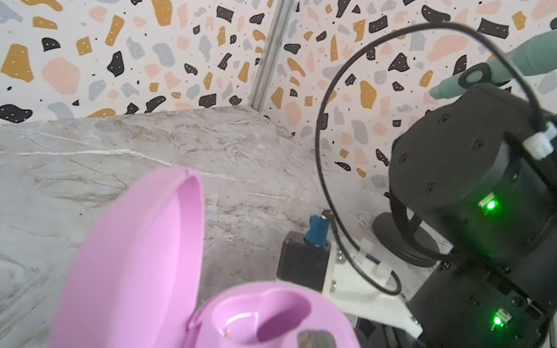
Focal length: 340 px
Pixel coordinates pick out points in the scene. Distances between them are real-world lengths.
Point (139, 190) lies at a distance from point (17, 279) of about 32.2cm.
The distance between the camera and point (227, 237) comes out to 44.8cm.
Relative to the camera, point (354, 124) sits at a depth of 82.2cm.
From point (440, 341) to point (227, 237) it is 29.8cm.
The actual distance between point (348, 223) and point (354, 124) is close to 31.2cm.
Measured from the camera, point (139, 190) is 7.2cm away.
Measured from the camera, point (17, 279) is 30.2cm away.
